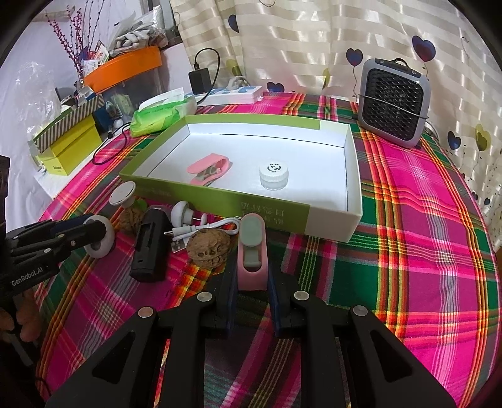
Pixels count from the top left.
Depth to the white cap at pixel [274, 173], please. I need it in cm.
17.4 cm.
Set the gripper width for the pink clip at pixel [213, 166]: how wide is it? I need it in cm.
2.6 cm.
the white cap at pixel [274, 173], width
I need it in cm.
2.7 cm.
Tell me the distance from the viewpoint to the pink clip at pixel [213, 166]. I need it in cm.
19.4 cm.
